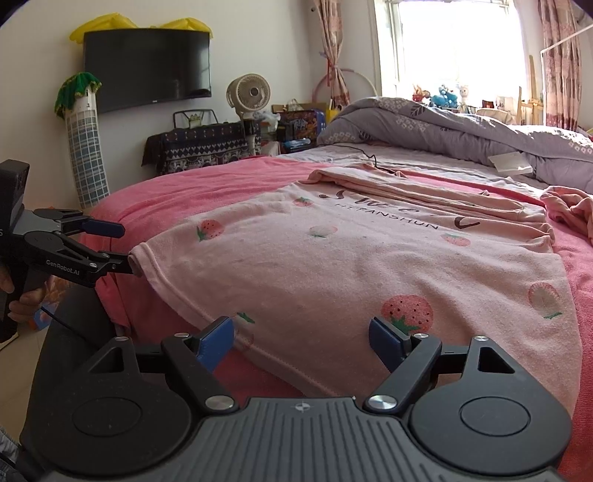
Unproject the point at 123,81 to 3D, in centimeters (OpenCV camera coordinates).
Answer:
(-100.2, -97.6, 108.4)

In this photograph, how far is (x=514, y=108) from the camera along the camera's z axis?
5.345ft

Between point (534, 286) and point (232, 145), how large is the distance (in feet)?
5.84

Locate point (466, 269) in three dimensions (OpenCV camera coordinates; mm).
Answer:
(122, 10, 182)

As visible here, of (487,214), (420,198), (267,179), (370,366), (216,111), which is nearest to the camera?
(370,366)

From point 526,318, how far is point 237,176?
0.55m

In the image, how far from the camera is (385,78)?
2.31m

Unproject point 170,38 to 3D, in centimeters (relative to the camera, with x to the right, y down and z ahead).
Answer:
(-82.0, -135.0, 117.2)

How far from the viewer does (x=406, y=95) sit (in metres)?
2.69

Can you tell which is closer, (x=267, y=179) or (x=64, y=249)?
(x=64, y=249)

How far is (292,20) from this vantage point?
2.06m

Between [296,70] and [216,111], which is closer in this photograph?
[216,111]

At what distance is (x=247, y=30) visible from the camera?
171.0 centimetres

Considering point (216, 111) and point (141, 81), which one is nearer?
point (141, 81)

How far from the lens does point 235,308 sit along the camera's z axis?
200 millimetres

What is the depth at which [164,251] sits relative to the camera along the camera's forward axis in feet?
0.80

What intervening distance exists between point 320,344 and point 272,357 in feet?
0.12

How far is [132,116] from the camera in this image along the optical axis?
1.28m

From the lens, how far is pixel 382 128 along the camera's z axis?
108.0 centimetres

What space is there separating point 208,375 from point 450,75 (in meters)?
3.49

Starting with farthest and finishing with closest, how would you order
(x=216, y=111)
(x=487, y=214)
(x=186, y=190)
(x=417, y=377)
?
(x=216, y=111), (x=186, y=190), (x=487, y=214), (x=417, y=377)

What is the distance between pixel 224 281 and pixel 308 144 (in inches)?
84.44

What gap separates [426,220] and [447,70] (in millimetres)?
3246
